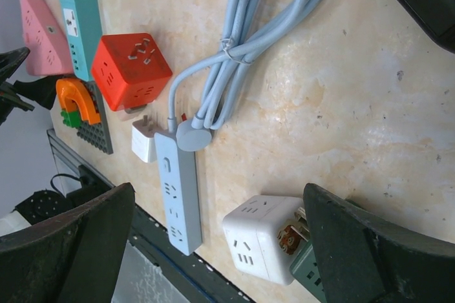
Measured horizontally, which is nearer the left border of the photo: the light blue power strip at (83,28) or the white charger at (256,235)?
The light blue power strip
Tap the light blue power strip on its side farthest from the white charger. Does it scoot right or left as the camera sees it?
Right
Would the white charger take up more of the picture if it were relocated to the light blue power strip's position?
No
